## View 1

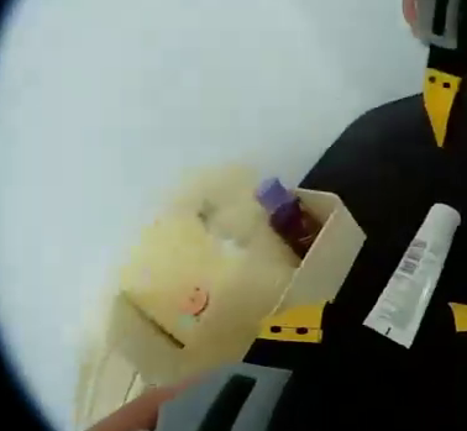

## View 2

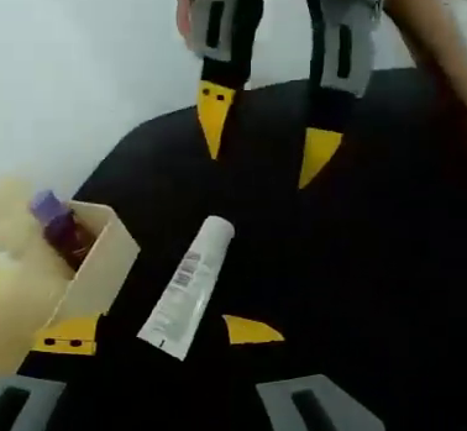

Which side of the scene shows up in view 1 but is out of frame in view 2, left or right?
left
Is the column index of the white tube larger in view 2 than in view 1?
no
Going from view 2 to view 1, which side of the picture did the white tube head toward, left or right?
right
